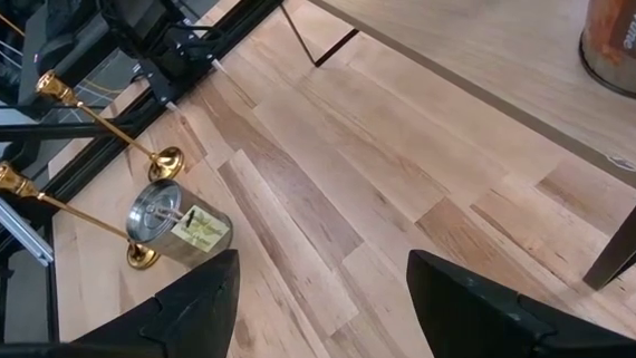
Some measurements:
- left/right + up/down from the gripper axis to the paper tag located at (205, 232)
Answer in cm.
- 10.5 cm to the left / 10.7 cm down
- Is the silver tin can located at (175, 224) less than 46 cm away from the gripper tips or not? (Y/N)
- Y
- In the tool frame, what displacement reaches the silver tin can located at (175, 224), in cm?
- 13.1 cm to the left / 9.2 cm down / 23.1 cm forward
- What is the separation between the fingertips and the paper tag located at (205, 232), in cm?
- 28.7 cm
